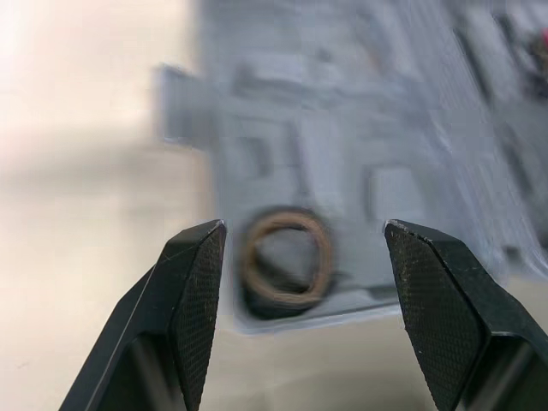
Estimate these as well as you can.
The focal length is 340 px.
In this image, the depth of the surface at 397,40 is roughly 190 millimetres.
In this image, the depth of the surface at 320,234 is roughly 148 millimetres.
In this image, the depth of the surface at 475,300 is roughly 61 millimetres.
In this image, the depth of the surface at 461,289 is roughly 63 millimetres.
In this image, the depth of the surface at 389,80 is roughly 185 millimetres.
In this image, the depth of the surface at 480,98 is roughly 180 millimetres.
